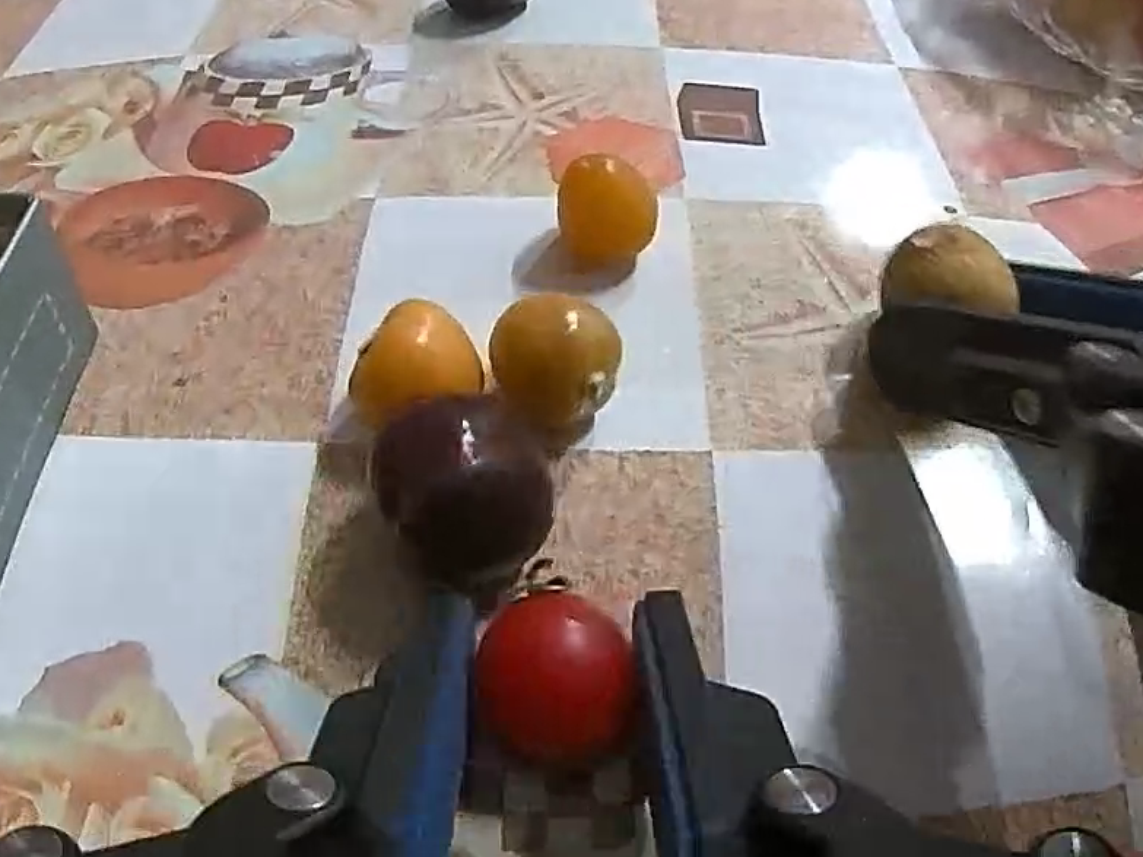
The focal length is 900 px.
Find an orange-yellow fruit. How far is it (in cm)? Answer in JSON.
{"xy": [418, 355], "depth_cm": 13.8}
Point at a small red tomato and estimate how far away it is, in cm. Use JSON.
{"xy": [556, 665], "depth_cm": 10.8}
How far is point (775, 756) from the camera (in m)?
0.085
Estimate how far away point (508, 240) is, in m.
0.180
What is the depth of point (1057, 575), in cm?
13.4
